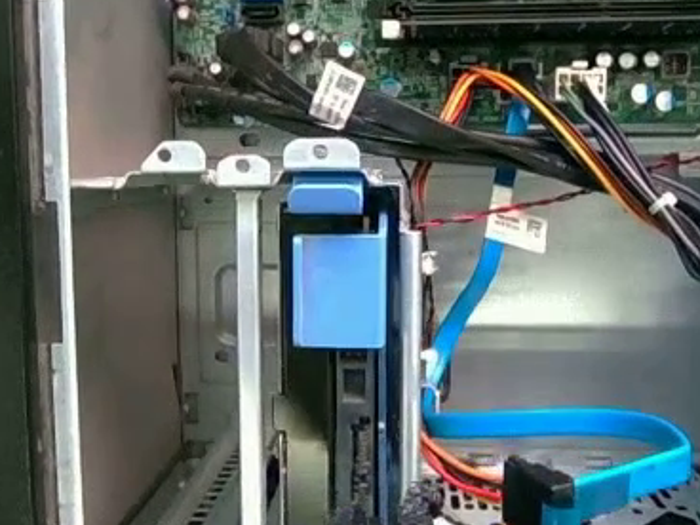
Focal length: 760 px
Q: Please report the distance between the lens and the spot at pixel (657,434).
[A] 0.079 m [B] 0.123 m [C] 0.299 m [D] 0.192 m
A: [D] 0.192 m
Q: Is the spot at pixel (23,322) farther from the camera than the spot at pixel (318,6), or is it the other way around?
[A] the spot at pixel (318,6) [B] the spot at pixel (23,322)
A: [A] the spot at pixel (318,6)
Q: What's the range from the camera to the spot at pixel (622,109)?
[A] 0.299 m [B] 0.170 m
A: [A] 0.299 m
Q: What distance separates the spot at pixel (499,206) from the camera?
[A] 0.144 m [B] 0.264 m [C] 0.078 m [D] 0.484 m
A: [B] 0.264 m
